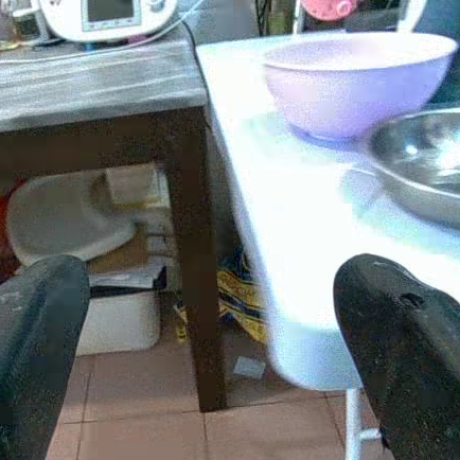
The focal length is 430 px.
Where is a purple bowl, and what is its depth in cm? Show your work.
Position in the image: (357, 80)
Opposite edges: (269, 90), (441, 82)
Span in the image = √((441 − 269)² + (90 − 82)²) = 172 px
Actual span ≈ 12.2 cm
Distance = focal length × actual span / span in the image = 430 × 12.2 / 172 = 30.5 cm
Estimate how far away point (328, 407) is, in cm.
89.9
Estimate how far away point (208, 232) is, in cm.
64.4
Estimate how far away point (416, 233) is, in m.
0.230
